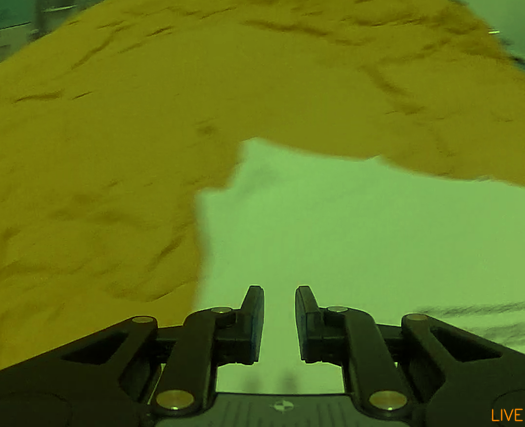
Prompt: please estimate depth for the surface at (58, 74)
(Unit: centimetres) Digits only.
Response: 52.4

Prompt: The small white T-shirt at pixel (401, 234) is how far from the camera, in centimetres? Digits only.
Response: 31.5

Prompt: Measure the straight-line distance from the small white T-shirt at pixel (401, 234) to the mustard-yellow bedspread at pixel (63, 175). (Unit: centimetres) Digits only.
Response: 34.1

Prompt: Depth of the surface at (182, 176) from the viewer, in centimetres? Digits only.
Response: 35.0

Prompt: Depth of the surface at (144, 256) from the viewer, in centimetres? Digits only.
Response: 27.5

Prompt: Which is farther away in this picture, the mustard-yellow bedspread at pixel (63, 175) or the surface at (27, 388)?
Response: mustard-yellow bedspread at pixel (63, 175)

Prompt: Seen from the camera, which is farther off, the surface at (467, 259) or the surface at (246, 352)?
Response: surface at (467, 259)

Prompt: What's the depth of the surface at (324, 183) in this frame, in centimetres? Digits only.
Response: 35.9

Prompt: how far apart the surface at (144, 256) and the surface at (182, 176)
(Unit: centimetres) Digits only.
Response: 10.3

